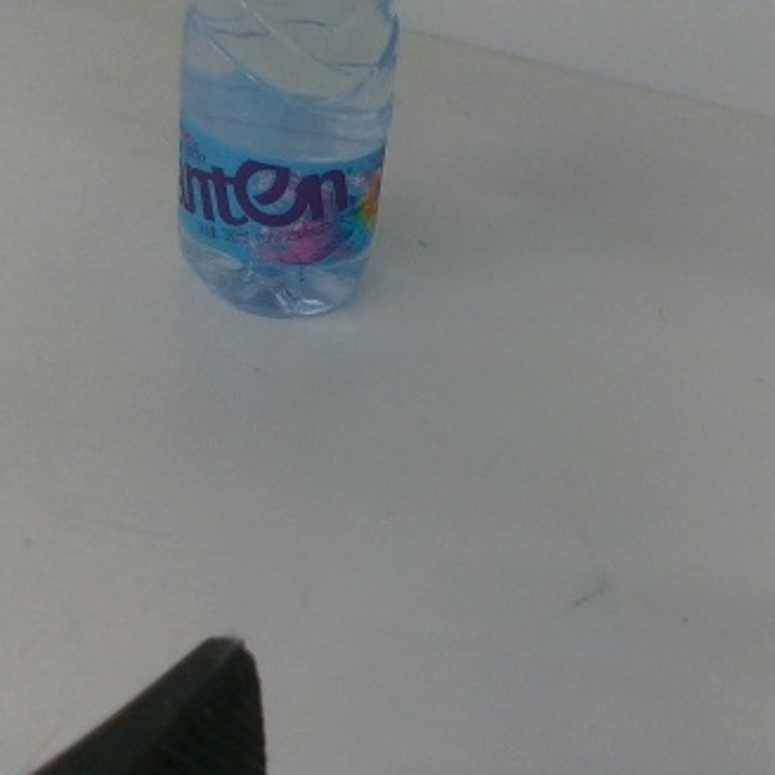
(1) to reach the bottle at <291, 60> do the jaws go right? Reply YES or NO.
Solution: NO
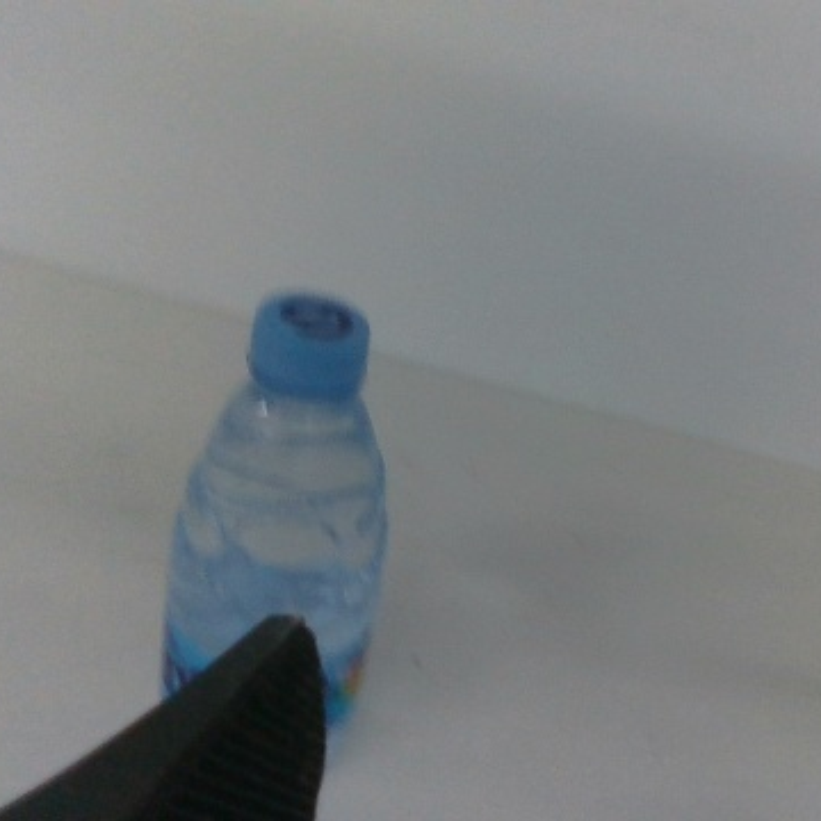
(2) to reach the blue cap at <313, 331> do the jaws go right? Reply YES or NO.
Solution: NO
